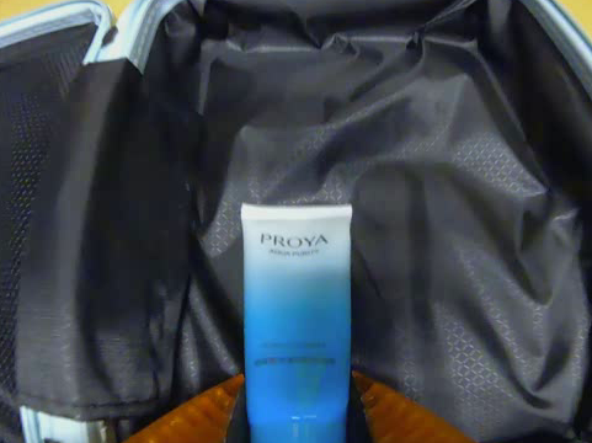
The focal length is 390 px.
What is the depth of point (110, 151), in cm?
12.4
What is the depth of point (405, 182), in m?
0.188
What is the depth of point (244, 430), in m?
0.109
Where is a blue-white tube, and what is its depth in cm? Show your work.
Position in the image: (298, 236)
Edge pixels: (245, 340), (348, 341)
Apparent span = √((348 − 245)² + (341 − 340)²) = 103 px
Physical span ≈ 3.6 cm
Distance = focal length × physical span / apparent span = 390 × 3.6 / 103 = 13.6 cm
